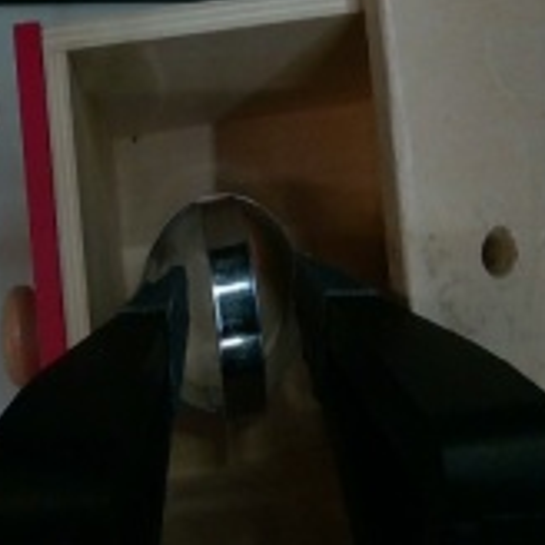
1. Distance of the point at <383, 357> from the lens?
Around 0.093 m
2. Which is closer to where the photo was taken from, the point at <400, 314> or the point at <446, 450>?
The point at <446, 450>
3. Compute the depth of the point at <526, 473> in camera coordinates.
Around 0.076 m
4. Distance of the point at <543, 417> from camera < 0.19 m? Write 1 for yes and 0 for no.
1
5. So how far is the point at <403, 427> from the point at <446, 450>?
Around 0.011 m
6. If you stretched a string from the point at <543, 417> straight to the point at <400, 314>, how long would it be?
Around 0.032 m
